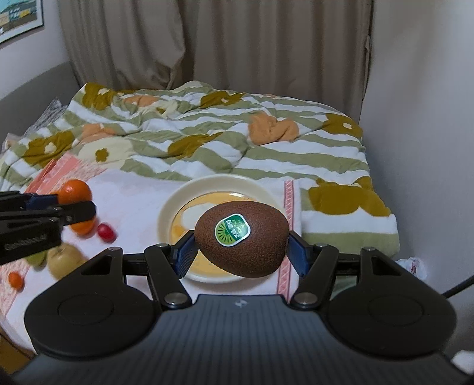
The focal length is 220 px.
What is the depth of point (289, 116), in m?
1.006
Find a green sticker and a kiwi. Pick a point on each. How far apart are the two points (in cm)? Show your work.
Green sticker: pixel (231, 230), depth ~ 11.5 cm
Kiwi: pixel (252, 250), depth ~ 11.1 cm
Difference in the image plane ~ 1.5 cm
Depth difference = 11.5 - 11.1 = 0.4 cm
Total distance = sqrt(difference in the image plane**2 + depth difference**2) = sqrt(1.5**2 + 0.4**2) = 1.6 cm
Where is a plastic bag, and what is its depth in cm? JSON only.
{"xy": [412, 265], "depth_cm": 50.4}
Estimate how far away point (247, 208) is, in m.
0.124
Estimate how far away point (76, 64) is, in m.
1.203
